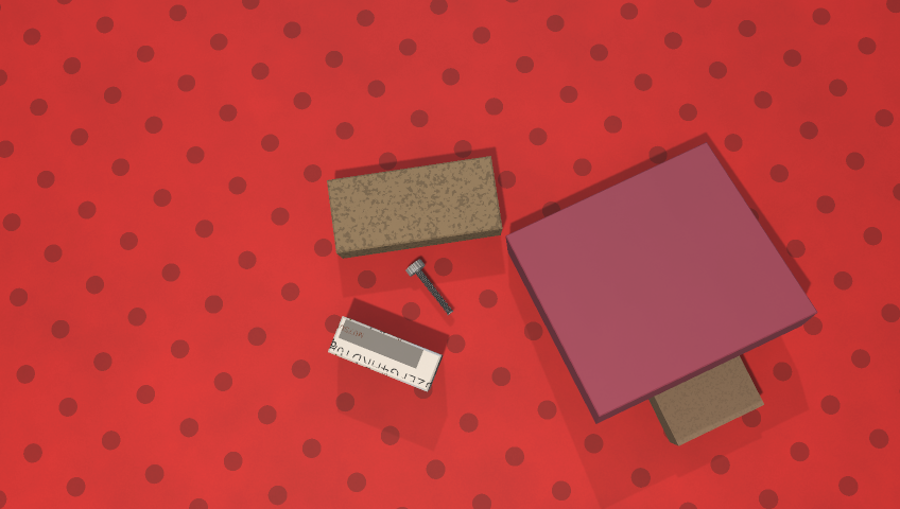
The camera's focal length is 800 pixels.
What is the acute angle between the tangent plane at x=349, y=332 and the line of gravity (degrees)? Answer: Approximately 90°
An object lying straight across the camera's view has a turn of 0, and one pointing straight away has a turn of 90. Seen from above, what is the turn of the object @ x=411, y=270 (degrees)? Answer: Approximately 52°
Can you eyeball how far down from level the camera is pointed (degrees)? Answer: Approximately 83°
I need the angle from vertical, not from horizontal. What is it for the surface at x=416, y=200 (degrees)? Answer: Approximately 90°
